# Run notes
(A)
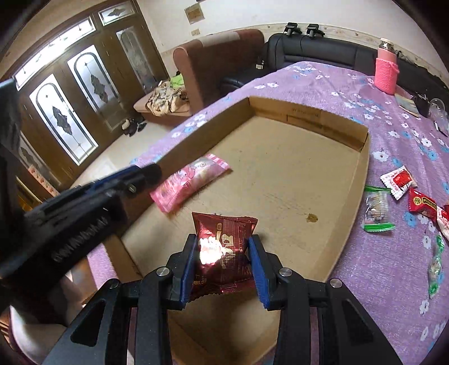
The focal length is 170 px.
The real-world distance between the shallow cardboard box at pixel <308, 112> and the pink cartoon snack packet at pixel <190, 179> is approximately 19.2 centimeters.
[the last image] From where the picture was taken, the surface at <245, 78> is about 108.9 centimeters away.
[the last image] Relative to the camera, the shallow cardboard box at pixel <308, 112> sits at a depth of 20.8 centimeters.
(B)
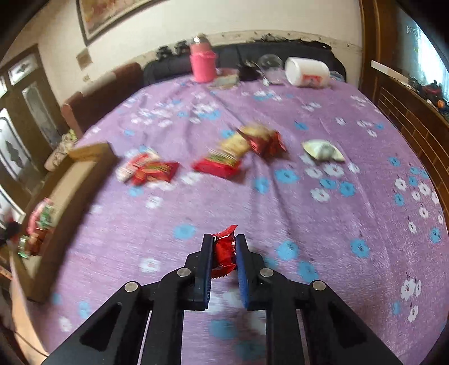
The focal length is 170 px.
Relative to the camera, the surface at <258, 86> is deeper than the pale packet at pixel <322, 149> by 21.6 centimeters.
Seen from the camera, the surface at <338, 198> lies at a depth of 16.0 centimeters.
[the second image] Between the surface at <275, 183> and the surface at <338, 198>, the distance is 7.7 centimeters.
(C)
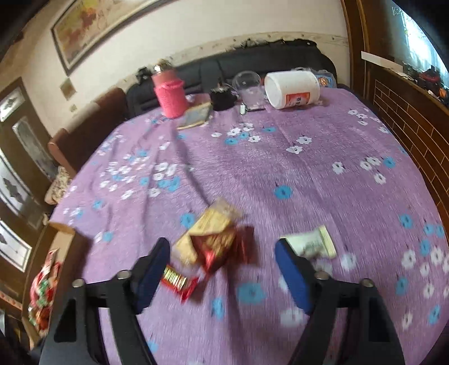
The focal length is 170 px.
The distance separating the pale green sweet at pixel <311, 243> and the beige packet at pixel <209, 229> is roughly 11.0 centimeters.
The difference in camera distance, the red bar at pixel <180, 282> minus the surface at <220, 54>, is -90.8 centimeters.
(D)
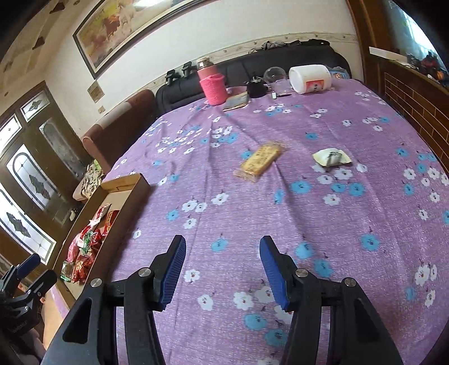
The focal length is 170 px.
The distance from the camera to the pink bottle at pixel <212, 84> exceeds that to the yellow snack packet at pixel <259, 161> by 24.2 centimeters.
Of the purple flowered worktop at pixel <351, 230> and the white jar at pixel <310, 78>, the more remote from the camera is the white jar.
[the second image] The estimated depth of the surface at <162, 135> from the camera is 28.9 centimeters.
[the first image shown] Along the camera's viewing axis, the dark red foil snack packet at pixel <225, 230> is 11.5 centimeters out.
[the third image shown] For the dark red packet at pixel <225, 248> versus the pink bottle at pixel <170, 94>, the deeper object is the pink bottle.
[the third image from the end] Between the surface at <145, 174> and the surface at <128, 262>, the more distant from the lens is the surface at <145, 174>.
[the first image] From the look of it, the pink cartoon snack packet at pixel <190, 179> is 19.3 centimeters from the camera.
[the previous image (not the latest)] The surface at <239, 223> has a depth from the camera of 19.5 centimeters.
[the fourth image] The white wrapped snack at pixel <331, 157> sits 20.2 centimeters from the camera.
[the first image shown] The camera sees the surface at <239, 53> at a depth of 113.8 centimeters.
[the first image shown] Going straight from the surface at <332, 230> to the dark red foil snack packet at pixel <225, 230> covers 10.5 centimeters.
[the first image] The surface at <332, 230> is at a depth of 13.6 centimeters.
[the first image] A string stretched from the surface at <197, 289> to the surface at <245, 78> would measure 137.2 centimeters.
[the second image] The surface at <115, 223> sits 18.6 centimeters from the camera.
